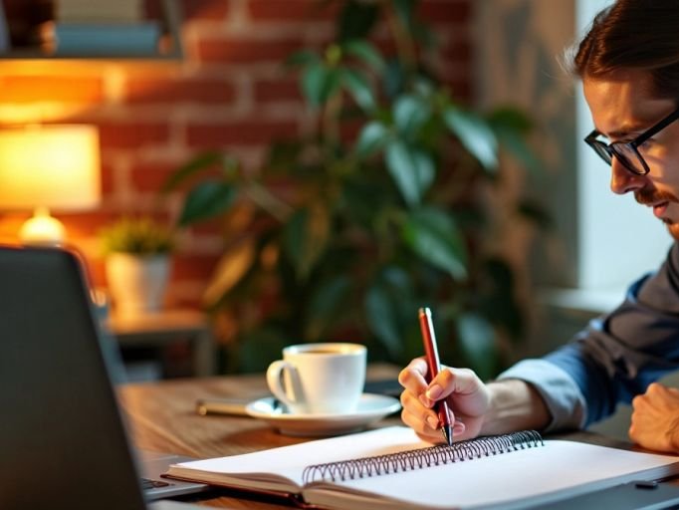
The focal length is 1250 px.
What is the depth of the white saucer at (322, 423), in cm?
147.3
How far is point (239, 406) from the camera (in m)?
1.634
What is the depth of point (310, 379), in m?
1.500
